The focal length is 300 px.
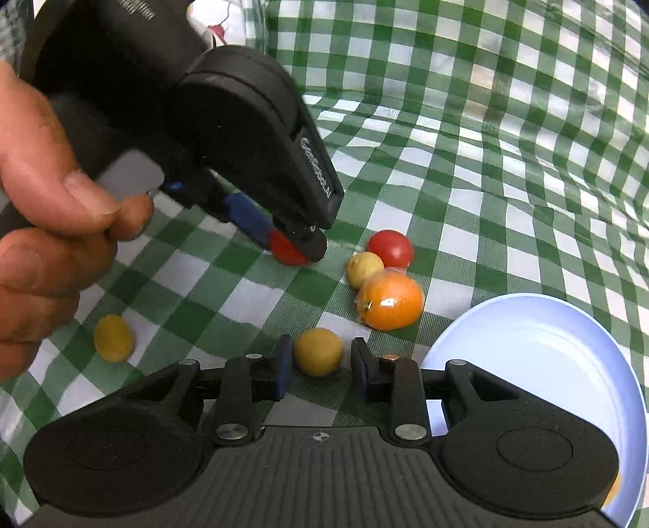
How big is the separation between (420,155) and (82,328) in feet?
1.215

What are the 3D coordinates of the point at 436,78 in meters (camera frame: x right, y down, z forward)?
(0.170, -0.288, 0.359)

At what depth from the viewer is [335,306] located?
0.198m

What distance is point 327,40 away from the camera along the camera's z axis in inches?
14.84

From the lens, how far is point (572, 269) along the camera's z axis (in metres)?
0.214

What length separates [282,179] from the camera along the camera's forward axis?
0.116 meters

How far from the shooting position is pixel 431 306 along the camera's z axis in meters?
0.200

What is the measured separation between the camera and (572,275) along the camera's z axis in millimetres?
209

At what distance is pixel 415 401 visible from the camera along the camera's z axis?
0.070 m

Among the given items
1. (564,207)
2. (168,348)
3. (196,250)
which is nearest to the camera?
(168,348)

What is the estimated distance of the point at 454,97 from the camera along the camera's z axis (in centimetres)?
36.6

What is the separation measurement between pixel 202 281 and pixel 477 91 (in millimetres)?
438

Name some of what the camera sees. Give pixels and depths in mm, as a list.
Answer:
- small yellow fruit [319, 351]: 134 mm
- light blue plate [548, 345]: 165 mm
- wrapped orange [390, 299]: 175 mm

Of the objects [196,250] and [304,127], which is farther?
[196,250]

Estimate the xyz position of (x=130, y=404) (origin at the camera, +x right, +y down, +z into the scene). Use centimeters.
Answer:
(-4.7, 3.3, 5.9)

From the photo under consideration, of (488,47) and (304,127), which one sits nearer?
(304,127)

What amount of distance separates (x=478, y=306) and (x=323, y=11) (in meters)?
0.474

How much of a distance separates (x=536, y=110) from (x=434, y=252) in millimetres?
331
